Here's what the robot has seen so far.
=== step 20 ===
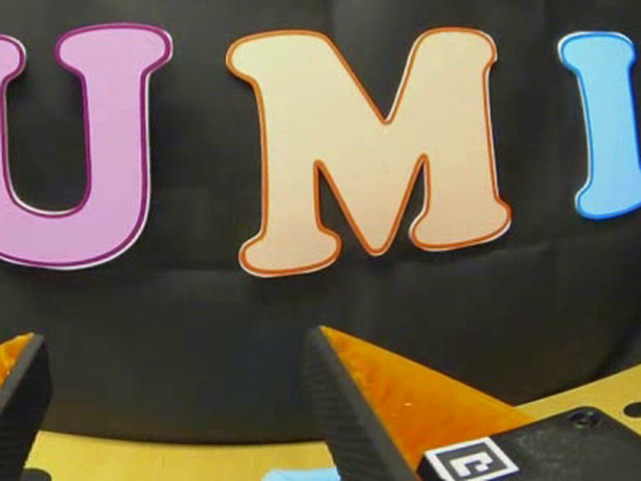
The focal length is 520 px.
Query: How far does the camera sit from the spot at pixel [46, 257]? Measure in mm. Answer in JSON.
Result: {"answer_mm": 498}
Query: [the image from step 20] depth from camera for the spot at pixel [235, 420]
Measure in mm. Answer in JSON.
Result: {"answer_mm": 611}
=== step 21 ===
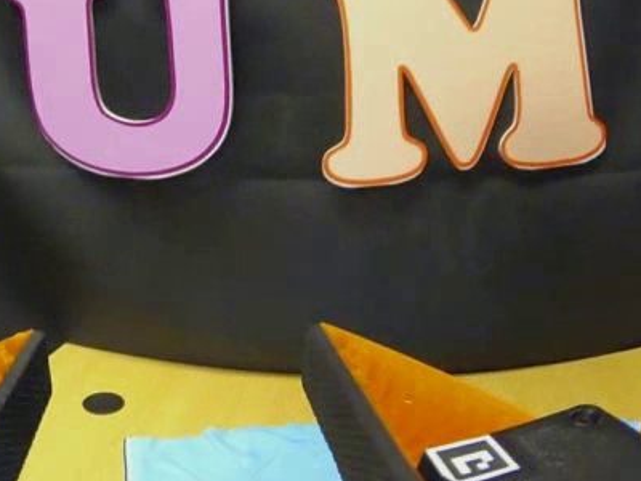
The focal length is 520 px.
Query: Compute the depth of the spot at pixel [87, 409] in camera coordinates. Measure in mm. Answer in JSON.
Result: {"answer_mm": 562}
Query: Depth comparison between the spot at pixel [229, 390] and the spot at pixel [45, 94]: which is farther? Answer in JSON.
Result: {"answer": "spot at pixel [229, 390]"}
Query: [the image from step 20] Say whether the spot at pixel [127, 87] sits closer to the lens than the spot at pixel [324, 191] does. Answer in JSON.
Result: {"answer": true}
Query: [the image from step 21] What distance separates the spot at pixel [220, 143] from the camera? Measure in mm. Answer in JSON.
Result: {"answer_mm": 525}
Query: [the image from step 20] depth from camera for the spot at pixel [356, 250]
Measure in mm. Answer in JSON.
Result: {"answer_mm": 569}
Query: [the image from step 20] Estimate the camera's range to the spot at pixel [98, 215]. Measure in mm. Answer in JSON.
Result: {"answer_mm": 498}
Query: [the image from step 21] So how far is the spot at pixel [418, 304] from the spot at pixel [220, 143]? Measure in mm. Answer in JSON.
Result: {"answer_mm": 315}
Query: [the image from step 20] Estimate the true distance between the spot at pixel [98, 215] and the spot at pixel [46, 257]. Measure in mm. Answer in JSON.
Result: {"answer_mm": 82}
